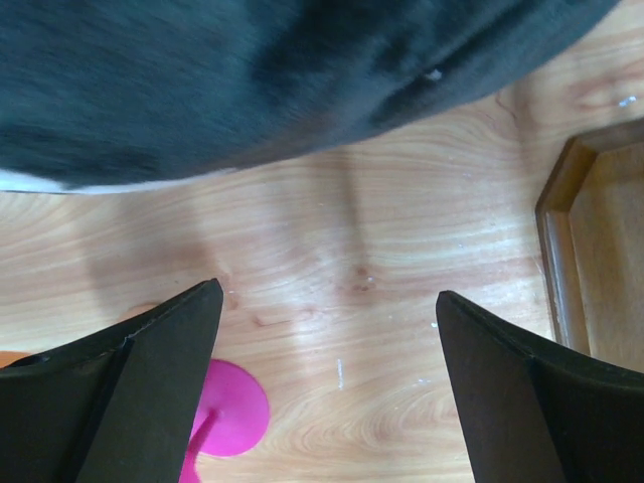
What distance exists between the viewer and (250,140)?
9.7 cm

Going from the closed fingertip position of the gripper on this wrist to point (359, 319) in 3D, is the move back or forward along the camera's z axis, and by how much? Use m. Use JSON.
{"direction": "forward", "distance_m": 0.108}

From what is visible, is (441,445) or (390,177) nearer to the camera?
(390,177)

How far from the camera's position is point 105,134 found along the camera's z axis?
0.254ft

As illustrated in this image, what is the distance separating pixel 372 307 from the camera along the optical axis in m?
0.26

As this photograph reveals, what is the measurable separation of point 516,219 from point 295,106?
194 mm

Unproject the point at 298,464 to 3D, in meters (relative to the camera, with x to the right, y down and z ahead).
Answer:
(-0.022, 0.159, 0.282)

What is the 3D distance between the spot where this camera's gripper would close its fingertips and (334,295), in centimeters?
10.8

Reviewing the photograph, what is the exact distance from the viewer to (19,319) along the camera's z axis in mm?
283

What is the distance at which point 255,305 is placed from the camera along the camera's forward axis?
0.863ft

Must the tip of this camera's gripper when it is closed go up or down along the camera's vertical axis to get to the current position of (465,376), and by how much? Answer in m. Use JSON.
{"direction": "down", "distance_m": 0.020}

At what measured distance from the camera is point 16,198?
0.871 feet

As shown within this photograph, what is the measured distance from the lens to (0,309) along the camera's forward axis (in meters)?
0.28

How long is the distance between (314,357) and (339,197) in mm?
109

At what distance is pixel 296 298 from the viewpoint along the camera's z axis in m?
0.26

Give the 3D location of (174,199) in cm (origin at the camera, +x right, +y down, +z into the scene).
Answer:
(-10.0, -2.9, 25.5)

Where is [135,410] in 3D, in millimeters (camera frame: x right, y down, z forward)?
(-43, 36, 86)

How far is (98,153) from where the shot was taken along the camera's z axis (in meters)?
0.09

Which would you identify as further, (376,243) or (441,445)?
(441,445)

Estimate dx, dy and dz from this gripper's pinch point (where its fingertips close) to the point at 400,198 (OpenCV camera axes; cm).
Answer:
(4.5, -4.7, 9.2)

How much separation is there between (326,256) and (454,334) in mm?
134

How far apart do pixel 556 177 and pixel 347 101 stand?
184mm

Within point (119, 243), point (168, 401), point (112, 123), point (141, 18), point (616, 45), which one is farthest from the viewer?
point (119, 243)

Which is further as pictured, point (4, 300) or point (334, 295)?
point (4, 300)

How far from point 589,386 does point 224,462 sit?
0.29 metres

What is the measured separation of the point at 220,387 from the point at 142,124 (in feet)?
0.77

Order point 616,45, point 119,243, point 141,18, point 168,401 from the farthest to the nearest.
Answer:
point 119,243 > point 616,45 > point 168,401 > point 141,18
